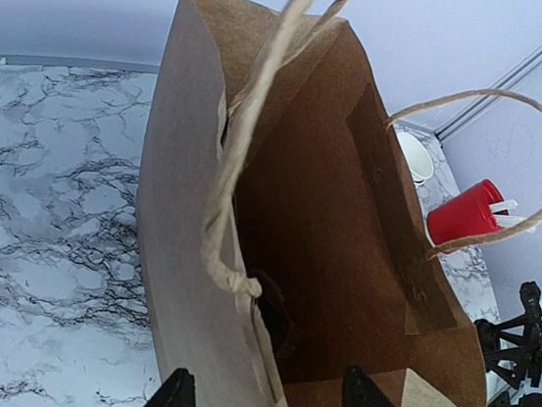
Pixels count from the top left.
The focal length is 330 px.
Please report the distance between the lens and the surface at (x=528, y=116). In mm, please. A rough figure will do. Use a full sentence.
In this image, the depth of the surface at (x=528, y=116) is roughly 673 millimeters.

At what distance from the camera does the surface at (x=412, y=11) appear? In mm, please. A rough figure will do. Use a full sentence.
The surface at (x=412, y=11) sits 511 millimeters from the camera.

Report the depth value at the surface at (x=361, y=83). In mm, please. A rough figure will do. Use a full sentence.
The image puts the surface at (x=361, y=83) at a depth of 203 millimeters.

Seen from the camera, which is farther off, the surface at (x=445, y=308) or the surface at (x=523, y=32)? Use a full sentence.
In terms of distance to the camera, between the surface at (x=445, y=308) and the surface at (x=523, y=32) the larger belongs to the surface at (x=523, y=32).

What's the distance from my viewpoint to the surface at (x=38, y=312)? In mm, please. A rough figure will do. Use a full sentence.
The range from the camera to the surface at (x=38, y=312) is 292 millimeters.

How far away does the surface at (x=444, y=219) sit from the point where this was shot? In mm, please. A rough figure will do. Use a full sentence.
Along the camera's viewing axis, the surface at (x=444, y=219) is 625 millimeters out.

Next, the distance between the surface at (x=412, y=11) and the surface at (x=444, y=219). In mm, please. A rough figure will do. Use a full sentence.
The surface at (x=412, y=11) and the surface at (x=444, y=219) are 418 millimeters apart.

